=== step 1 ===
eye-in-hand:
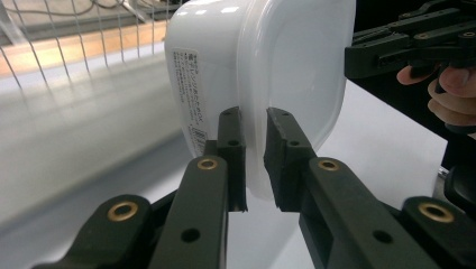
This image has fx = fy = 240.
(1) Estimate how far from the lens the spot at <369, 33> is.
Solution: Approx. 7.1 inches.
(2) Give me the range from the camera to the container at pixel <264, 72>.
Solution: Approx. 4.5 inches.
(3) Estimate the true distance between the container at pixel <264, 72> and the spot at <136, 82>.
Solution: Approx. 11.2 inches.
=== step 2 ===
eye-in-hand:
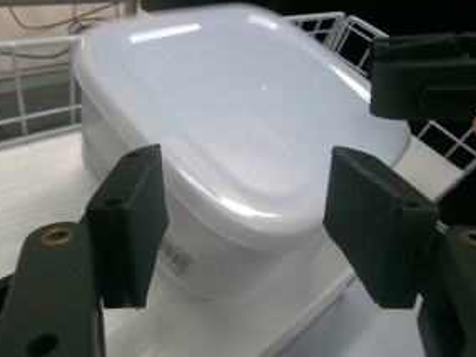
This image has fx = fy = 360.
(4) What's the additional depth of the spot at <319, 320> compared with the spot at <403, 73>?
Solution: Approx. 9.5 inches.
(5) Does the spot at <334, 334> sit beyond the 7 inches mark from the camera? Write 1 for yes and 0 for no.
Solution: 1
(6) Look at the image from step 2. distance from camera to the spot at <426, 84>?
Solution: Approx. 5.6 inches.
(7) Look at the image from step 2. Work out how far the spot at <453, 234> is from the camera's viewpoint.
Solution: Approx. 2.9 inches.
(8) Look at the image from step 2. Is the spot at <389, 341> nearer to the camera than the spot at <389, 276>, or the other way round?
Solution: The spot at <389, 276>.
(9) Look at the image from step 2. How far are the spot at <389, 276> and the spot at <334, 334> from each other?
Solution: Approx. 13.2 inches.
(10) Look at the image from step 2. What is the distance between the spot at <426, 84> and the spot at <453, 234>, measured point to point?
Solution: Approx. 3.5 inches.
